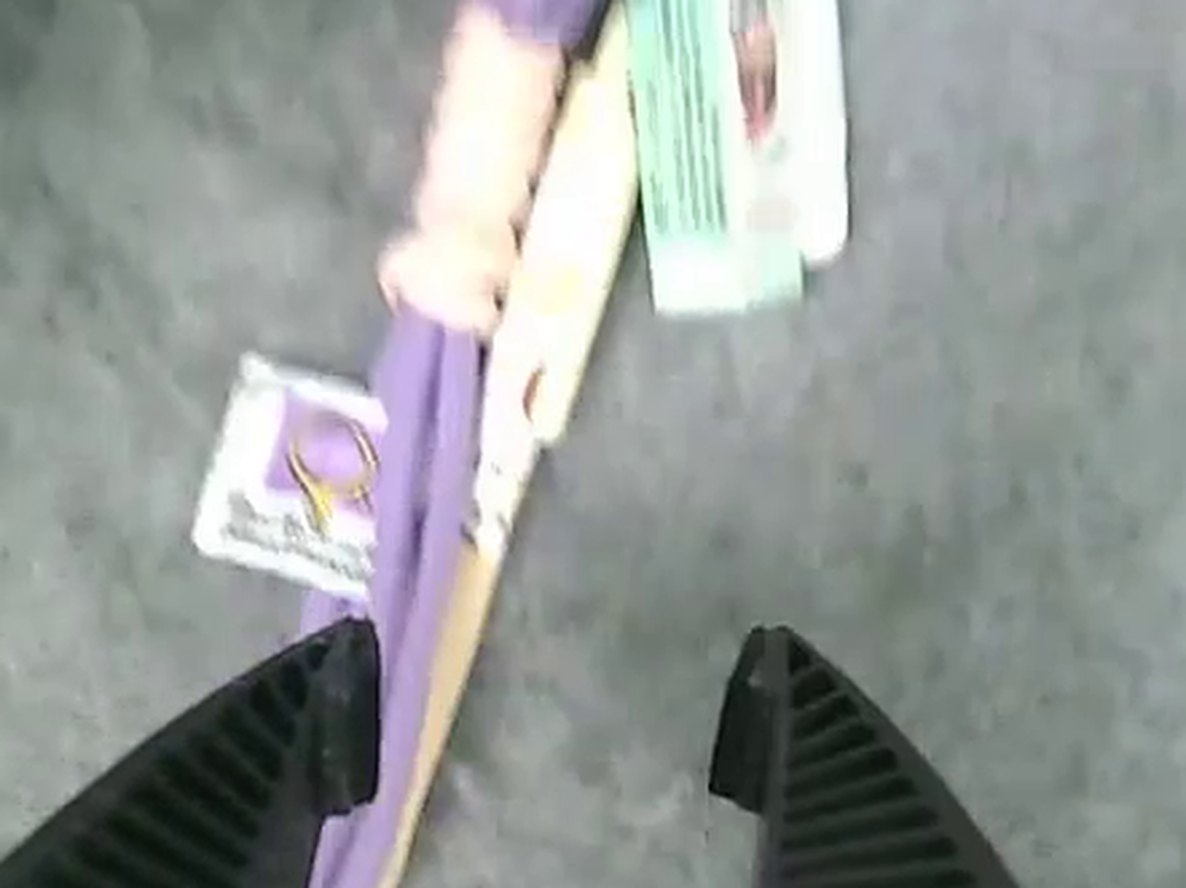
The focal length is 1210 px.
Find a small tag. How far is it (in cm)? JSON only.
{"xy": [285, 478], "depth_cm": 17.8}
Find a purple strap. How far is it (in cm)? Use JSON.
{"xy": [411, 489], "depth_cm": 17.4}
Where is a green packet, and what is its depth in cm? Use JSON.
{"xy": [733, 57], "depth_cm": 15.3}
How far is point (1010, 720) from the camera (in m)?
0.20
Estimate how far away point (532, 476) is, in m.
0.18
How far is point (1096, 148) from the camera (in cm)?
18.3
